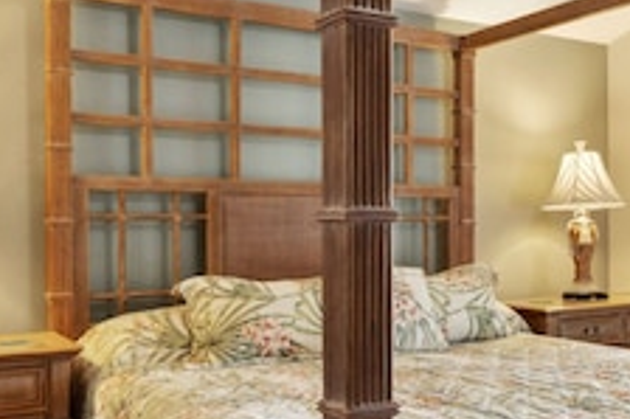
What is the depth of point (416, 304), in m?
3.17
